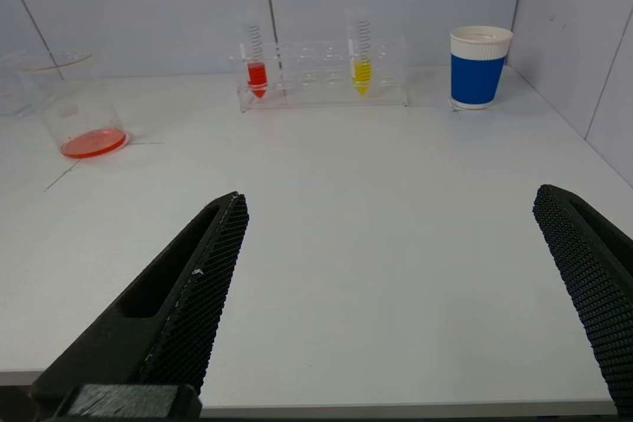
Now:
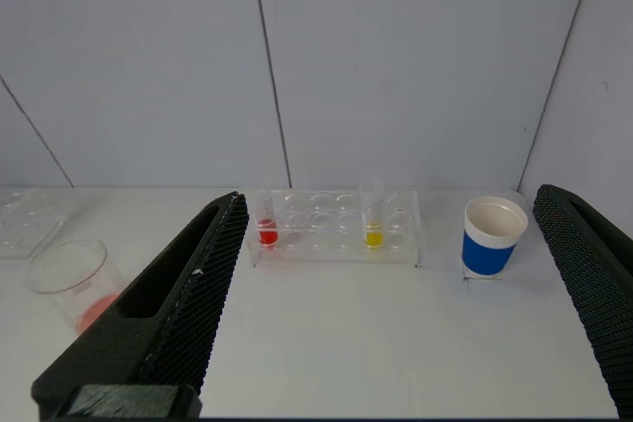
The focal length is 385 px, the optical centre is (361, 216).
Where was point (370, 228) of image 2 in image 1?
[358, 56]
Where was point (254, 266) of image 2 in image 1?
[243, 112]
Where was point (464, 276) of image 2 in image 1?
[454, 109]
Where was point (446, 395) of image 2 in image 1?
[438, 173]
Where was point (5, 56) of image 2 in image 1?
out of view
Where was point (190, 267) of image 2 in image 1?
on the gripper
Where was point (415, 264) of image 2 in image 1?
[405, 104]
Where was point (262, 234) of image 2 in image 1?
[251, 73]
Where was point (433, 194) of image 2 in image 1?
[422, 68]
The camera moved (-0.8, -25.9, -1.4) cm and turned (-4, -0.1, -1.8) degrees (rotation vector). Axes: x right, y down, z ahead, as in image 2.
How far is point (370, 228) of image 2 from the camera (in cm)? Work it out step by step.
In image 1: (358, 56)
Lens distortion: small
Without the rotation = (358, 56) rotated by (4, 0.1, 1.8) degrees = (364, 23)
Disparity in y = 23 - 228 = -205 px
Pixels from centre = 23 - 216 = -193 px
Depth = (focal length · move down - pixels from centre · move ahead) / disparity = (385 · (-25.9) - (-193) · (-1.4)) / (-205) = (-9971.5 - 270.2) / (-205) = -10241.7 / (-205) = 50.0 cm
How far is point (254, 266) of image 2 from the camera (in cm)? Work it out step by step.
In image 1: (243, 112)
Lens distortion: small
Without the rotation = (243, 112) rotated by (4, 0.1, 1.8) degrees = (245, 79)
Disparity in y = 79 - 266 = -187 px
Pixels from centre = 79 - 216 = -137 px
Depth = (focal length · move down - pixels from centre · move ahead) / disparity = (385 · (-25.9) - (-137) · (-1.4)) / (-187) = (-9971.5 - 191.8) / (-187) = -10163.3 / (-187) = 54.3 cm
